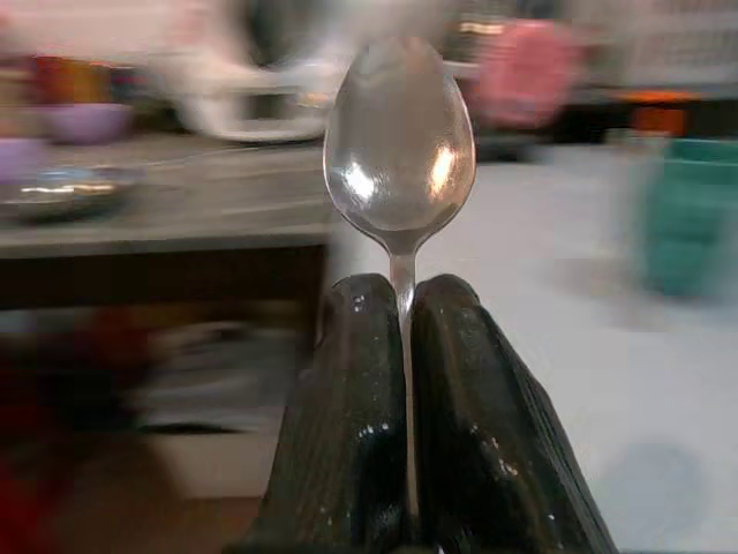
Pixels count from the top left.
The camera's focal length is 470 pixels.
Can you tell me whether the metal spoon near [398, 139] or the point at [608, 46] is closer to the camera?

metal spoon near [398, 139]

Can you tell me whether the point at [373, 353] or the point at [301, 102] is closer to the camera?

point at [373, 353]

Can you tell me whether the point at [233, 72] or the point at [333, 189] is closer to the camera?

point at [333, 189]

Can you tell me whether the point at [639, 449] or the point at [40, 524] is closer to the camera?

point at [639, 449]

